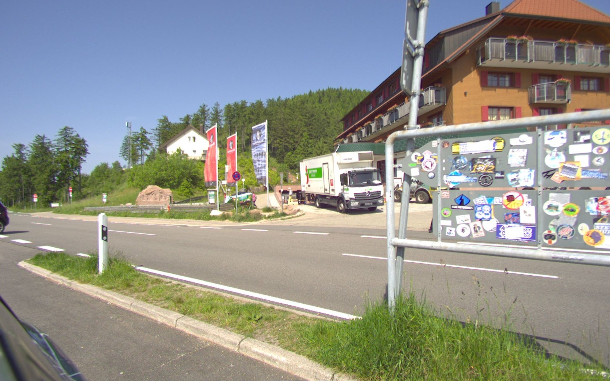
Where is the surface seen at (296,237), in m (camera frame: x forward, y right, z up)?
(11.35, -0.12, -1.69)

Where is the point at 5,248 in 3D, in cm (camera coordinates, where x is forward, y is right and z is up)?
(971, -904, -176)

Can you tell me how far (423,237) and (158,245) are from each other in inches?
341

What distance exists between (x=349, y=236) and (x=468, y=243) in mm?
3904

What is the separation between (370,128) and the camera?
46.6 metres

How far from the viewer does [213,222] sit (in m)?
19.6

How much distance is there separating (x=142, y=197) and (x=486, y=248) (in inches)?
1357

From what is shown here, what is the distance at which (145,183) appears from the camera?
4293cm

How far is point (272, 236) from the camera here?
1194 centimetres

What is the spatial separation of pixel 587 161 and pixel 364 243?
792 centimetres

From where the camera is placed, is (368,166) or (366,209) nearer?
(366,209)

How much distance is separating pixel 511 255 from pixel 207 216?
16605mm

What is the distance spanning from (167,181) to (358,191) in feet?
101

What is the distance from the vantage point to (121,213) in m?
28.4

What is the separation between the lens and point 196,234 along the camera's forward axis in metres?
13.2

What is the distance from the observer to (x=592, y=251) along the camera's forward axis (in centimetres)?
755

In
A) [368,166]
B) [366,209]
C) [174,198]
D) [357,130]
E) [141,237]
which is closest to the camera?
[141,237]

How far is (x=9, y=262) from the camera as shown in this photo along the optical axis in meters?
7.52

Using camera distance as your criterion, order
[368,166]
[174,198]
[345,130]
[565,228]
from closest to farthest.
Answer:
[565,228]
[368,166]
[174,198]
[345,130]

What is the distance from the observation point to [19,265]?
6956 mm

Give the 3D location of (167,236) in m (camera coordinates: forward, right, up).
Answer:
(12.57, -5.26, -1.81)

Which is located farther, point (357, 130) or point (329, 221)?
point (357, 130)

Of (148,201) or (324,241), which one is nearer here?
(324,241)
